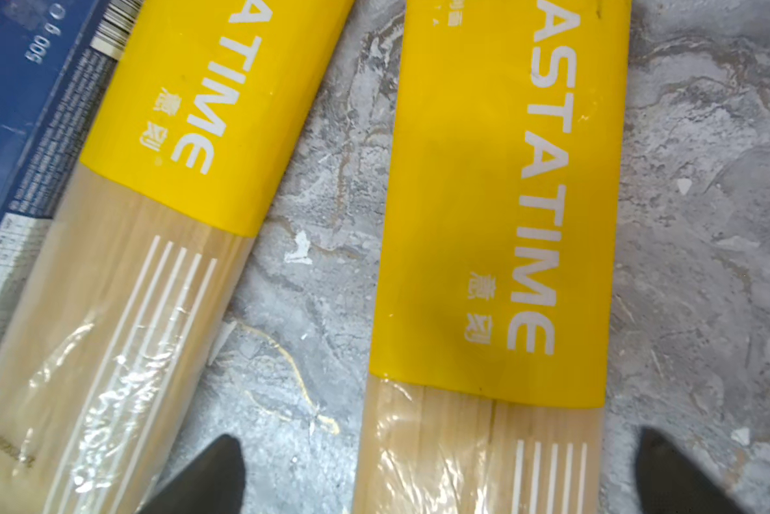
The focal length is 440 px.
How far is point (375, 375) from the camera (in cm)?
15.5
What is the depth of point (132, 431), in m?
0.16
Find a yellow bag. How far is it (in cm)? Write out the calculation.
Location: (474, 506)
Edges: (380, 274), (610, 292)
Span in the image = √((610 - 380)² + (292 - 274)²) = 231 px
True span ≈ 8.1 cm
Depth = focal length × true span / span in the image = 440 × 8.1 / 231 = 15.4 cm
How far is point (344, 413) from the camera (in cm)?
17.7
